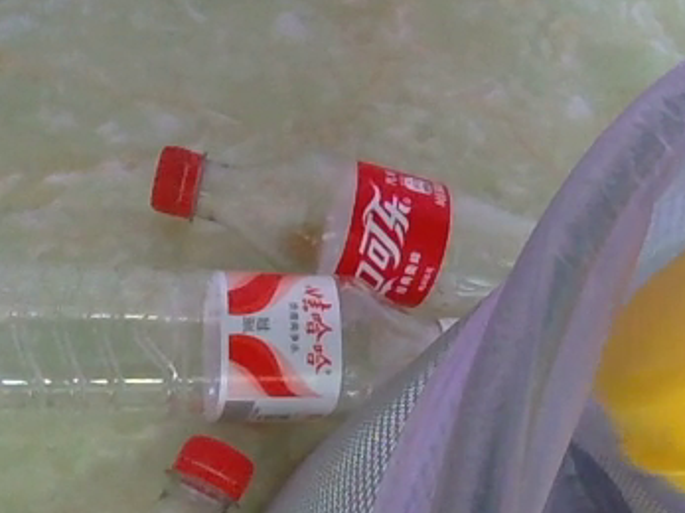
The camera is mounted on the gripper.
I want to know how far pixel 429,194 is from the camera. (in cm) Tell me briefly.
About 36.0 centimetres.
What distance is pixel 204,269 from the camera at, in cm? Answer in a sentence.
That's 37.7 centimetres.
What distance is pixel 24,496 from the camera at, in cm? Answer in a sentence.
Its depth is about 32.3 centimetres.
